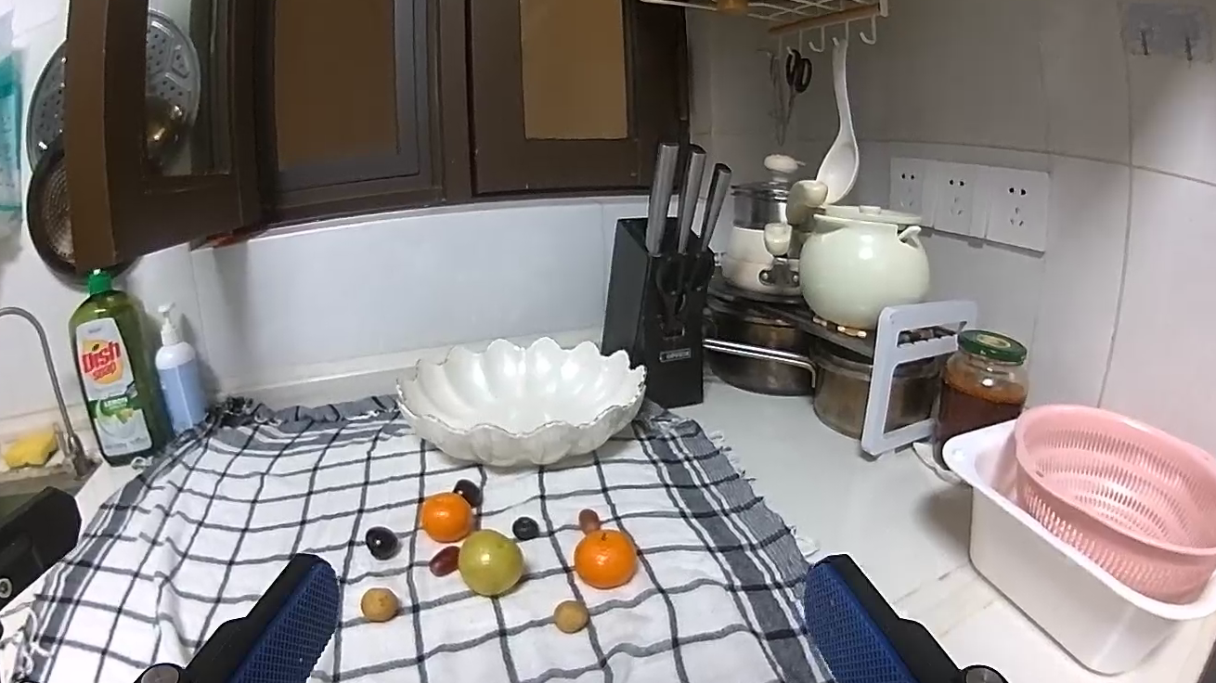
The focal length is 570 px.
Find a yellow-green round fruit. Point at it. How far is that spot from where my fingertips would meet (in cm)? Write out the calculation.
Where the fingertips would meet: pixel (576, 545), depth ~ 12.9 cm
Yellow-green round fruit: pixel (490, 561), depth ~ 39.4 cm
Forward = object depth - fingertip depth = 39.4 - 12.9 = 26.5 cm
Right of the fingertips ~ -5.9 cm
Down from the fingertips ~ 8.8 cm
Straight-line distance = sqrt(forward**2 + right**2 + down**2) = sqrt(26.5**2 + (-5.9)**2 + 8.8**2) = 28.5 cm
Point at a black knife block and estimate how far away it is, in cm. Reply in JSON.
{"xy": [662, 311], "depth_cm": 68.4}
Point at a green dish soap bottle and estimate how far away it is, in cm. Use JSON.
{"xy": [109, 380], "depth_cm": 55.0}
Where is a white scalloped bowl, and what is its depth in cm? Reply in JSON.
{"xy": [523, 399], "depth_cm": 74.2}
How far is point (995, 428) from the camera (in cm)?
41.1
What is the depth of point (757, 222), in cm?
72.1
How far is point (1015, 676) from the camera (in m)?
0.270
